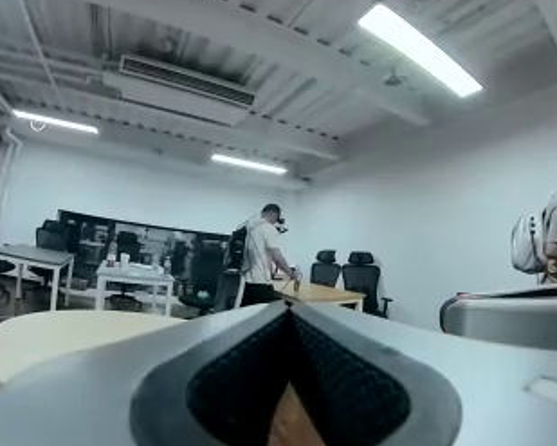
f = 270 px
Operator: Pixel [321, 183] is it farther from camera than pixel [483, 228]?
Robot: yes
Operator: Pixel [469, 102] is it farther from camera than pixel [137, 27]?
Robot: yes
Operator: Pixel [253, 64] is it farther from camera than pixel [193, 143]?
Robot: no
Operator: Find out if pixel [146, 179] is farther than 200 cm from the camera
Robot: yes
Operator: Length of the straight line joining pixel [483, 228] and pixel [146, 179]?
Robot: approx. 502 cm
Operator: How long would a straight line from pixel [469, 102] to pixel [253, 64] be?
Robot: approx. 248 cm
